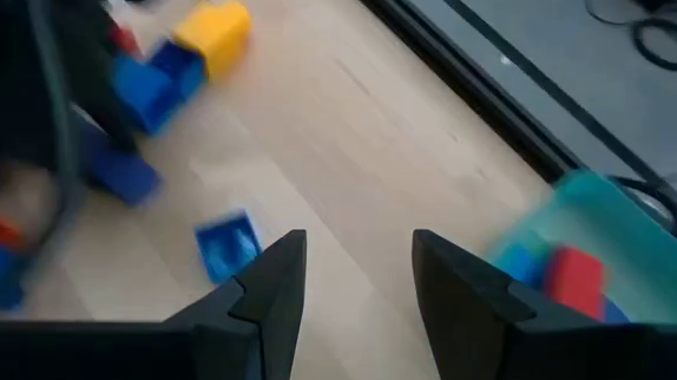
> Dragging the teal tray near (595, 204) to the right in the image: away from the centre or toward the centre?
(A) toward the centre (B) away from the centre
B
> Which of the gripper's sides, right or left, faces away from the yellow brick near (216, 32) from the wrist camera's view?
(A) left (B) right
B
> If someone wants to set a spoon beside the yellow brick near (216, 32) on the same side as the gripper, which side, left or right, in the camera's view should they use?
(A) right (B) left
A
